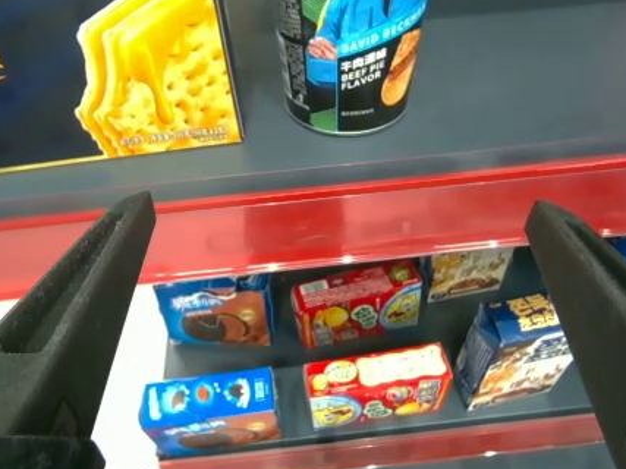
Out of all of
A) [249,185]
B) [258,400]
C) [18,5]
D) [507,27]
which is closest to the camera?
[18,5]

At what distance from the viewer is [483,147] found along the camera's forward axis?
0.838 feet

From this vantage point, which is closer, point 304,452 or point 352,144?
point 352,144

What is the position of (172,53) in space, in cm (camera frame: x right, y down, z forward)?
(-6.8, -8.7, 23.0)

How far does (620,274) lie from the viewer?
0.10m

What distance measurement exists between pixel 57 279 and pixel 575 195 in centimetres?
25.6

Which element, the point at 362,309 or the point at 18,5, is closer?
the point at 18,5

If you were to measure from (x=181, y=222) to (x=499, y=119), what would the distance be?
0.604 ft

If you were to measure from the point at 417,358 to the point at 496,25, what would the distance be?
1.155 feet

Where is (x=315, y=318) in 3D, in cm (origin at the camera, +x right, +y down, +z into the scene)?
(0.3, 10.7, 61.0)

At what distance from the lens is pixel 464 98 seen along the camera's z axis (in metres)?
0.28

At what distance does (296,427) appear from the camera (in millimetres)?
571

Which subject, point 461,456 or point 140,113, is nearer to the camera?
point 140,113

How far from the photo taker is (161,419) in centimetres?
51.1

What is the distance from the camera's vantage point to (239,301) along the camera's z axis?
1.998 feet

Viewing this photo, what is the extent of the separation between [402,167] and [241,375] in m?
0.36

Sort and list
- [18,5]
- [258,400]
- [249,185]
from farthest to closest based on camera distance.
1. [258,400]
2. [249,185]
3. [18,5]

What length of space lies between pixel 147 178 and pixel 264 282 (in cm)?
35.5

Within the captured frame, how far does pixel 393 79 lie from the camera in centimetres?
25.2

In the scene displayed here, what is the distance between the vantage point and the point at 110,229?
108mm

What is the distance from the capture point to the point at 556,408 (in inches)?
22.25

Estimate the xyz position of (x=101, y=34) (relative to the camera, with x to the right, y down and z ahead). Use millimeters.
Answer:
(-97, -92, 217)
